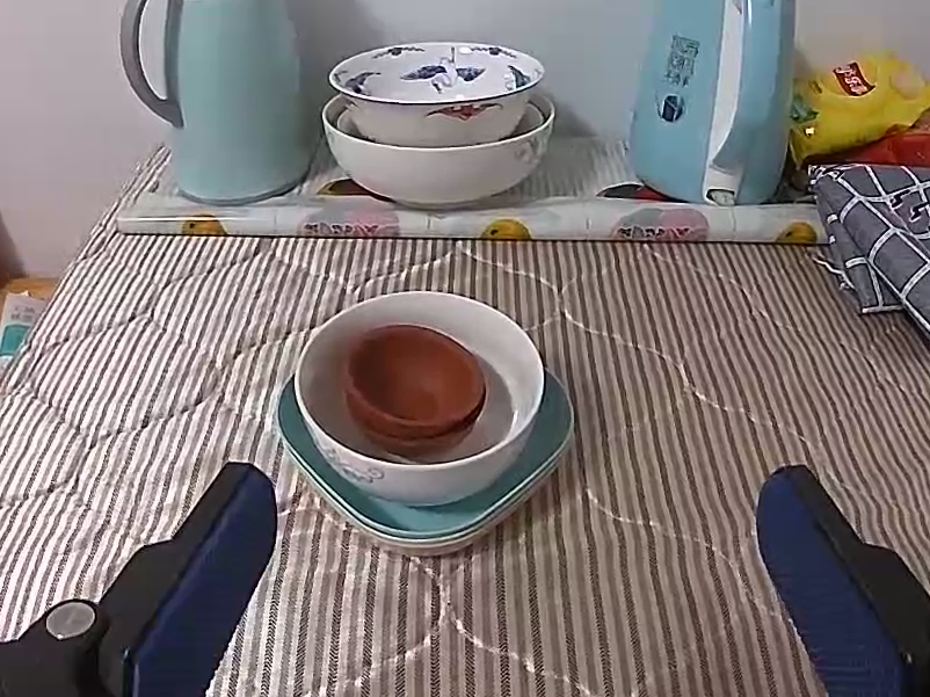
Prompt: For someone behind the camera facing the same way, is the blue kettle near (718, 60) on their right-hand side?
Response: yes

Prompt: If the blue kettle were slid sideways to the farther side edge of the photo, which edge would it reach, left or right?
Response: left

